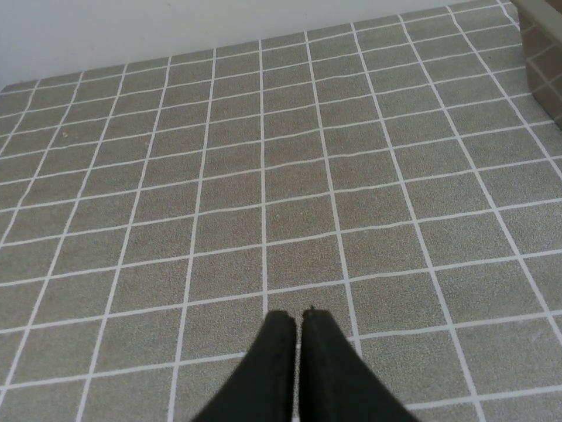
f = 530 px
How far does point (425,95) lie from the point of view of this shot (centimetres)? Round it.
Somewhere near 43 centimetres.

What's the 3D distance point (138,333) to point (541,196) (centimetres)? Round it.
Approximately 26 centimetres.

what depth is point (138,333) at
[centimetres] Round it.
That's 30 centimetres.

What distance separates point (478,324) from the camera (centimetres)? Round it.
About 27 centimetres from the camera.

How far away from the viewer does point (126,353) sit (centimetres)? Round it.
The camera is 29 centimetres from point (126,353).

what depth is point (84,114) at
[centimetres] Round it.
It's 49 centimetres away.

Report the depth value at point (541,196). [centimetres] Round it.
I'd say 33 centimetres.

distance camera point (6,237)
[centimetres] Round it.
It's 38 centimetres away.

